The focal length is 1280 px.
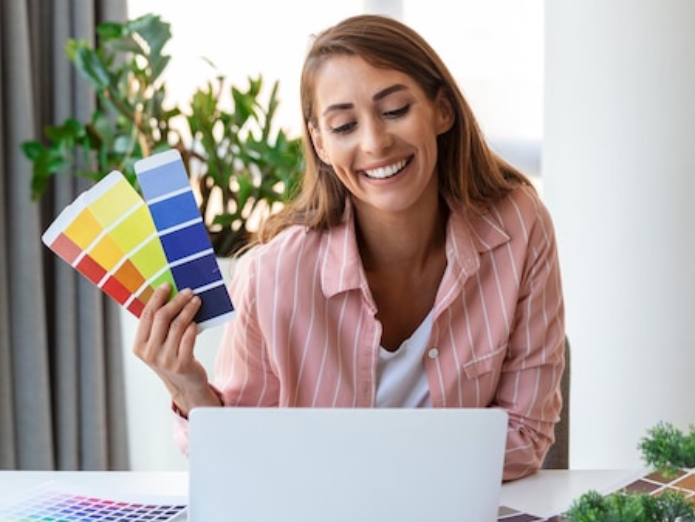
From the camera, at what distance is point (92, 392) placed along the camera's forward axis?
3.26m

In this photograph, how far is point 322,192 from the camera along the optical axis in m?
1.92

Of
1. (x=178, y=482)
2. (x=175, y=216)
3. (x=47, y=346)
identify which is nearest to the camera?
(x=175, y=216)

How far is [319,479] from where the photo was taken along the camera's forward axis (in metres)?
1.23

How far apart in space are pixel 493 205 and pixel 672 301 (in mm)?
982

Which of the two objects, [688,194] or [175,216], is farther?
[688,194]

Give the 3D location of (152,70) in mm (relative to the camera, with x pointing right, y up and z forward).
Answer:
(-443, 432, 2918)

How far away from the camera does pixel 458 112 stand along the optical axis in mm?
1885

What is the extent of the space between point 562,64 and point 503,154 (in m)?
0.76

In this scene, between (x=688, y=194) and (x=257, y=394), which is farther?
(x=688, y=194)

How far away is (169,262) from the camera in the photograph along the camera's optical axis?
1.44 m

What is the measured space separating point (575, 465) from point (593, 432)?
88 mm

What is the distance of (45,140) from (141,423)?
29.6 inches

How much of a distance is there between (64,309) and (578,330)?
128cm

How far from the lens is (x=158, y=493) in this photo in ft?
5.11

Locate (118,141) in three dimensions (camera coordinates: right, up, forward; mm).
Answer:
(-530, 276, 2973)

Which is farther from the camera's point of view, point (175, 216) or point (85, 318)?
point (85, 318)

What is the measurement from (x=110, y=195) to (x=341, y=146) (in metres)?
0.50

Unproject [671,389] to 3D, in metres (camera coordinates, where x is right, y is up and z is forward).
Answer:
(0.71, -0.28, 2.78)

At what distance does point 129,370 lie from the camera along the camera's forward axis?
3.17 m

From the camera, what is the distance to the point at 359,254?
6.30 ft

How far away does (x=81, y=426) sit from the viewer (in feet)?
10.8

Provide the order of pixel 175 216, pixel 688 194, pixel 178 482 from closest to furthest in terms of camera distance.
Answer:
pixel 175 216, pixel 178 482, pixel 688 194
